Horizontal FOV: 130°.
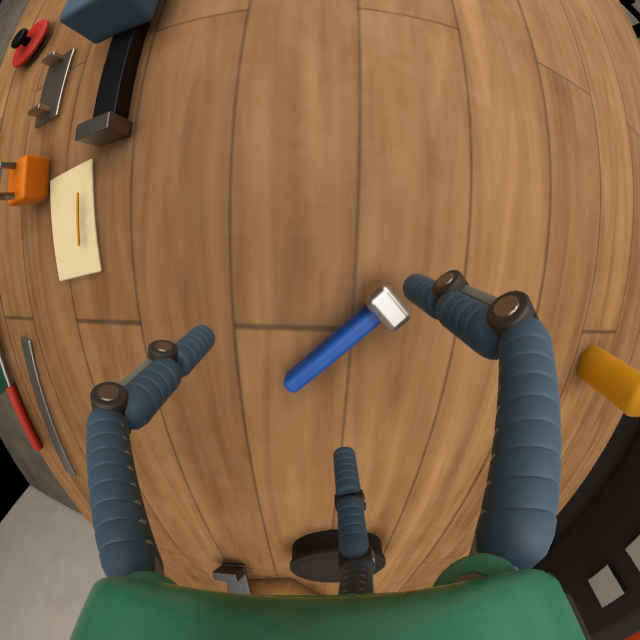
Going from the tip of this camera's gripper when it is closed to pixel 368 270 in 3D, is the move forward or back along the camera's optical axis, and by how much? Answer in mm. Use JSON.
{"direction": "forward", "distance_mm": 103}

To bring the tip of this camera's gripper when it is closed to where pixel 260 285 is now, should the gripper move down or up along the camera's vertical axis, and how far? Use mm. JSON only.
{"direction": "up", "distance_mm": 63}

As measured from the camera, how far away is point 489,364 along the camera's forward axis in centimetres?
30.3

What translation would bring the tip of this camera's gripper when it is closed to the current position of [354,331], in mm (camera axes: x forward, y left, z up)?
(93, -31, 18)

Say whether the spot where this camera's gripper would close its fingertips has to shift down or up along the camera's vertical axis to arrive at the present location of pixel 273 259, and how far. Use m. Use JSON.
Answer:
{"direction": "up", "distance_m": 0.087}

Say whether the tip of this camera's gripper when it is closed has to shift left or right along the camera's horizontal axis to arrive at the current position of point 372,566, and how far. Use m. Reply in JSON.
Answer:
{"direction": "right", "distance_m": 0.026}

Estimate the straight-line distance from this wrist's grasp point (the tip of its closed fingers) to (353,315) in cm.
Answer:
12.0

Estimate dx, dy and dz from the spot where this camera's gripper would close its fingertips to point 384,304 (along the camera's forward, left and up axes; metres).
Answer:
(0.075, -0.055, 0.042)

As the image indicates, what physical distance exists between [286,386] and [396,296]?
138 millimetres

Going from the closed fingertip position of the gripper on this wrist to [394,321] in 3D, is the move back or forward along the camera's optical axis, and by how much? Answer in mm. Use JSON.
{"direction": "forward", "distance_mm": 80}

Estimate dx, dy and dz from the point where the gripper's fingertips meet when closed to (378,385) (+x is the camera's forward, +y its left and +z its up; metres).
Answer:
(0.144, -0.066, -0.045)

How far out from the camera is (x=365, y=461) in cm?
34.8

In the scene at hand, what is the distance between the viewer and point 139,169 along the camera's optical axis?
22.8cm

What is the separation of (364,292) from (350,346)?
0.05 m

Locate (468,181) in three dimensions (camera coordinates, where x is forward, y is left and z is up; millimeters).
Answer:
(237, -152, 142)

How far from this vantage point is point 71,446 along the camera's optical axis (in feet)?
1.19

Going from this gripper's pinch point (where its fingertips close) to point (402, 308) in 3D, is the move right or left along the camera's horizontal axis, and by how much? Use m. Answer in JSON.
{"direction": "right", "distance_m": 0.072}

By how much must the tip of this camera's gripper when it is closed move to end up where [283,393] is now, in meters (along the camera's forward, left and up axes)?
(0.146, 0.042, -0.054)

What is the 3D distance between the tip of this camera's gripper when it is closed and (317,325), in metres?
0.12

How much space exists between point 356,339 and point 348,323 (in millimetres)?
18
